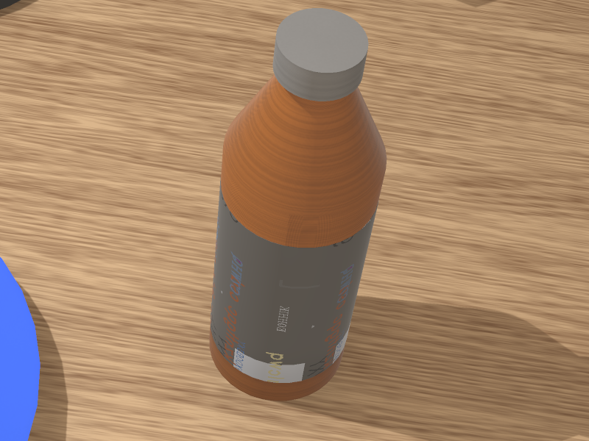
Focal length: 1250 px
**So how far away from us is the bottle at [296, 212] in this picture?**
I'd estimate 42.6cm.

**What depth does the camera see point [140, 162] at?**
59.9cm or so.

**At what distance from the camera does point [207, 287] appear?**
Depth: 55.8cm.

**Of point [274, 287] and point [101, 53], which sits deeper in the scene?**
The more distant is point [101, 53].

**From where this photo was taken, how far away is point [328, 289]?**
Depth: 46.6cm.

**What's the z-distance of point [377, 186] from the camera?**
Approximately 43.7cm.

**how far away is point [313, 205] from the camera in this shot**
Approximately 42.5cm.

